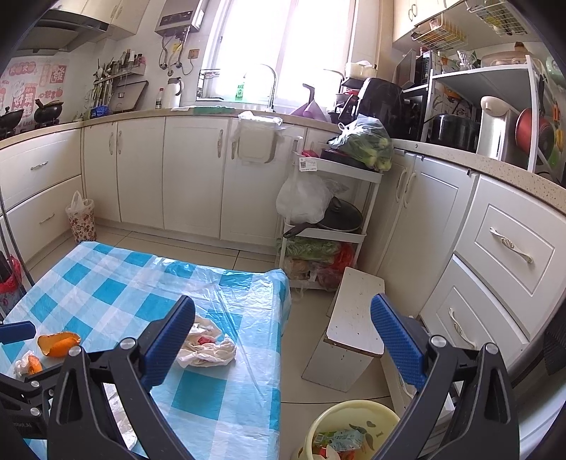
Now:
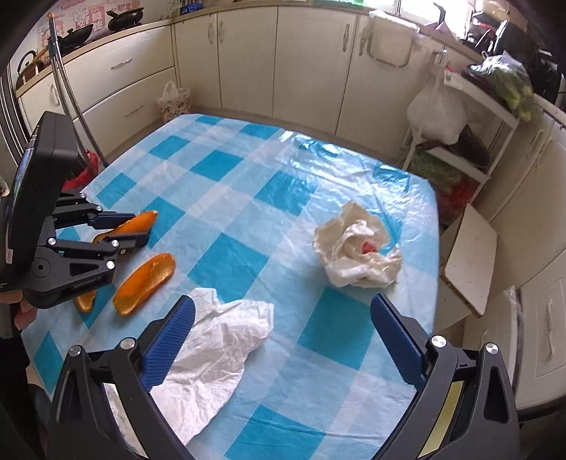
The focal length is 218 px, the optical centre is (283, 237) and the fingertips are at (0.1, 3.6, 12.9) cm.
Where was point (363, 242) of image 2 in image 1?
[199, 338]
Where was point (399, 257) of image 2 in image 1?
[227, 343]
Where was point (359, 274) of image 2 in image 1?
[192, 358]
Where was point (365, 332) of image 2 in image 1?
[217, 395]
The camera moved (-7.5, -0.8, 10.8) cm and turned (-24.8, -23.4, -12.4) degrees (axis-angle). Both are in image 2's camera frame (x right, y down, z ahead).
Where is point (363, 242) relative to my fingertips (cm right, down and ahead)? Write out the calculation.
Same point in image 1: (199, 338)
Lens distortion: too large to triangulate
Estimated depth: about 17.1 cm
Right of the camera: about 6.6 cm
Down from the camera: about 0.5 cm
From the fingertips = (right, down, depth) - fingertips = (6.6, 0.5, 17.1) - (0.1, 3.6, 12.9) = (6.5, -3.1, 4.2) cm
Would closing now pinch that exact spot? no
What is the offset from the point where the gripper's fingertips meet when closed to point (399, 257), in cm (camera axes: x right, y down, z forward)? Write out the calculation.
Same point in image 1: (227, 343)
Lens distortion: too large to triangulate
Estimated depth: about 17.2 cm
Right of the camera: about 10.2 cm
Down from the camera: about 1.8 cm
From the fingertips = (right, down, depth) - fingertips = (10.2, 1.8, 17.2) - (0.1, 3.6, 12.9) = (10.1, -1.8, 4.3) cm
Would closing now pinch that exact spot? no
